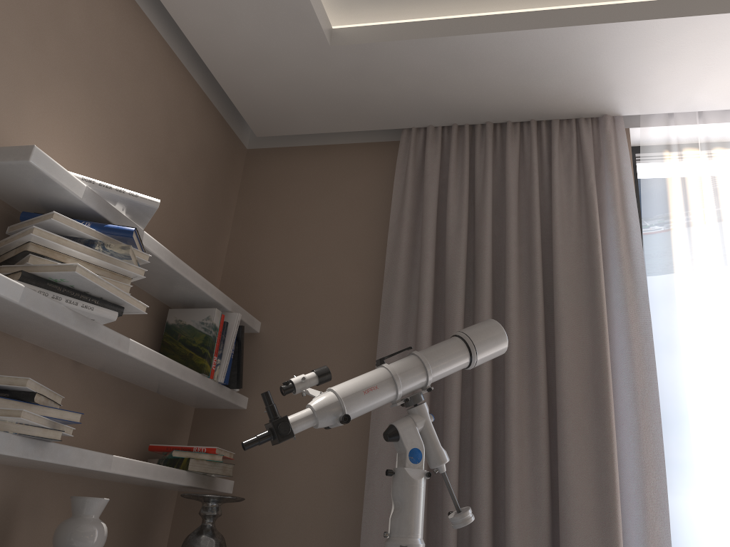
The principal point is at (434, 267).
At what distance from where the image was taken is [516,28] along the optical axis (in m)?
2.32

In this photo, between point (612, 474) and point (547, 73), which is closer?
point (612, 474)

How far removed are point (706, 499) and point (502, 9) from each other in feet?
6.33

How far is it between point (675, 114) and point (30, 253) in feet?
7.98

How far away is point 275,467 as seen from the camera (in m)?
2.45

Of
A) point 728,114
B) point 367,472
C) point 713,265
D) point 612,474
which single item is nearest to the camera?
point 612,474

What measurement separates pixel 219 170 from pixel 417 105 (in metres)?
0.95

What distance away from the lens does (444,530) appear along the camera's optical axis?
208cm

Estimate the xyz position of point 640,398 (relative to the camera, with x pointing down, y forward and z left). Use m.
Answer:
(0.46, 2.19, -0.72)

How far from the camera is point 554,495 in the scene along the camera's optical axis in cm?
216

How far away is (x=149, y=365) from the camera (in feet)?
6.38

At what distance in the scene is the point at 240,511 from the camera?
2.40 meters

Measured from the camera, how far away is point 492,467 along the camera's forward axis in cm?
217

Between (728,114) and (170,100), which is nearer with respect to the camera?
(170,100)

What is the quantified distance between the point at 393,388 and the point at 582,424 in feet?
2.66

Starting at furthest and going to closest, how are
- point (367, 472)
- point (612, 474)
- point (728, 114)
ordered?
point (728, 114) → point (367, 472) → point (612, 474)

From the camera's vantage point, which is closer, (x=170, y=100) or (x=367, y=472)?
(x=367, y=472)

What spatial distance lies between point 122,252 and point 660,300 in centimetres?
185

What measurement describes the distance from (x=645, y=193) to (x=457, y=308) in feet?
3.05

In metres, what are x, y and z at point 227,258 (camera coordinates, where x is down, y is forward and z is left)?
(-0.04, 2.88, 0.95)

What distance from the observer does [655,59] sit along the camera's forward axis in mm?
2410

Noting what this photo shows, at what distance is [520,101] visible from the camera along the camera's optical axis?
2.68 metres

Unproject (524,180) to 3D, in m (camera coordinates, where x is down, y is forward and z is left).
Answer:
(-0.38, 2.71, -0.39)
